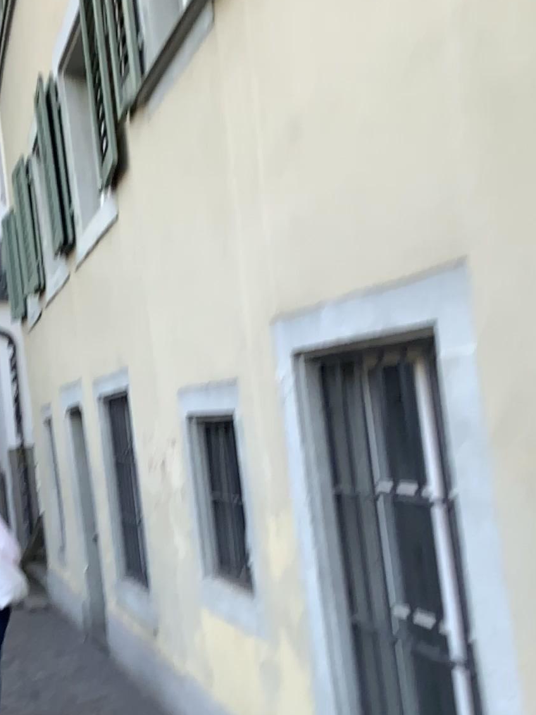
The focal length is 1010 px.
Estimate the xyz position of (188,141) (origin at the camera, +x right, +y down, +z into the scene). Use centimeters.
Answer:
(-33, -91, 427)

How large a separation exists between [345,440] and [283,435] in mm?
246

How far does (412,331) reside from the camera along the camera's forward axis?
9.21 ft

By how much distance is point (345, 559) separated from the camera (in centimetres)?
333

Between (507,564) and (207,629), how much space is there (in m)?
2.87

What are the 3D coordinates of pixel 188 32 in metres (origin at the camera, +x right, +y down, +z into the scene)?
(-0.32, -1.31, 4.09)

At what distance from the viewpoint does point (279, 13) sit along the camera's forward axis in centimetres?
313

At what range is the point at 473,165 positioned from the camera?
84.5 inches

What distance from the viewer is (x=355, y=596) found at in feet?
10.8

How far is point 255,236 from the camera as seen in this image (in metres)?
3.52

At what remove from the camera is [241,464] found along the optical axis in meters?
3.98

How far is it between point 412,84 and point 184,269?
2.30 meters

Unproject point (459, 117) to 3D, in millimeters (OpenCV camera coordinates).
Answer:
(401, -504, 2179)

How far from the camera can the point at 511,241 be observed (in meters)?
2.04

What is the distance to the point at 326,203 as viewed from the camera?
2.91 metres
